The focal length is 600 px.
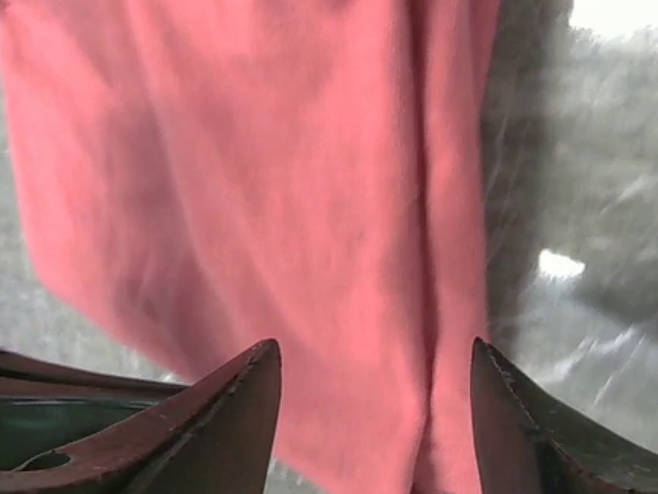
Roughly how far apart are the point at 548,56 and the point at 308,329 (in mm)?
127

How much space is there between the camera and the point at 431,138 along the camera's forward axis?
161 mm

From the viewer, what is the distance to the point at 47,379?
0.213 meters

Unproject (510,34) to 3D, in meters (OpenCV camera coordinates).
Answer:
(0.046, -0.053, 0.148)

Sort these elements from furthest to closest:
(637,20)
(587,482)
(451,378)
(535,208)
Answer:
(451,378)
(535,208)
(637,20)
(587,482)

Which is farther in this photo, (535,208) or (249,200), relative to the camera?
(249,200)

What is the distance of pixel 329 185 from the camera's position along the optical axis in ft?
0.638

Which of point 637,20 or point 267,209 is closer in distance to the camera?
point 637,20

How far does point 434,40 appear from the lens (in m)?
0.150

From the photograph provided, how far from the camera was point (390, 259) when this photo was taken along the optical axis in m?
0.180

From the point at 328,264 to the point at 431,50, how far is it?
0.266ft

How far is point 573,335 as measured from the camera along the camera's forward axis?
15.9 centimetres

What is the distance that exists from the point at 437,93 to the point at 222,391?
0.093m

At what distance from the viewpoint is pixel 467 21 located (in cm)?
14.7

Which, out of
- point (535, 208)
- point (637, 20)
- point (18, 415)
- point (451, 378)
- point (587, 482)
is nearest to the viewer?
point (587, 482)

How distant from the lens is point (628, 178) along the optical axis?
0.137 meters

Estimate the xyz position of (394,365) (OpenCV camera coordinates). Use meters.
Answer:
(0.022, 0.039, 0.191)

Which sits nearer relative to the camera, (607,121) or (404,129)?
(607,121)

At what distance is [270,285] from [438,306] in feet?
0.263

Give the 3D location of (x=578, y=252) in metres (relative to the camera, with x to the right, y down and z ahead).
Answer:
(0.066, 0.001, 0.151)

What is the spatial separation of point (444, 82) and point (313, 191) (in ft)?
0.213

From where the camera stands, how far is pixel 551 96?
14.5cm

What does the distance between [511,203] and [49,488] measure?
0.133m
